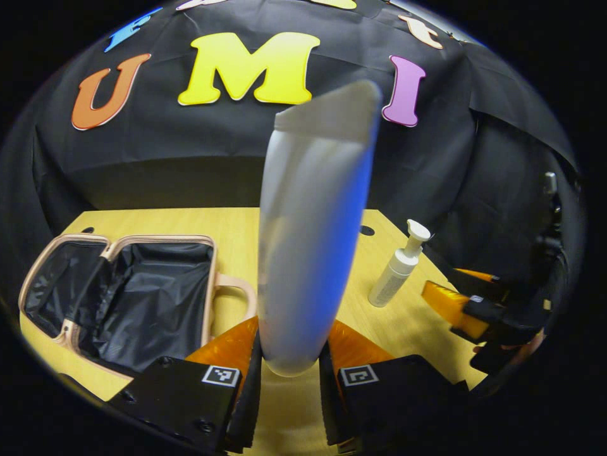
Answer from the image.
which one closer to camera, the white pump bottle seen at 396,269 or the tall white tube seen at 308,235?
the tall white tube
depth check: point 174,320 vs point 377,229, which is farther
point 377,229
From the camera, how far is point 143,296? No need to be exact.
about 23 cm
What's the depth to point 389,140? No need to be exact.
about 51 cm
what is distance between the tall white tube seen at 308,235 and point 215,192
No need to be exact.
about 50 cm
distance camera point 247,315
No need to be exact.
about 26 cm
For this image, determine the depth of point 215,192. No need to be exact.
about 49 cm
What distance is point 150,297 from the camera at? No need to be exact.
about 24 cm
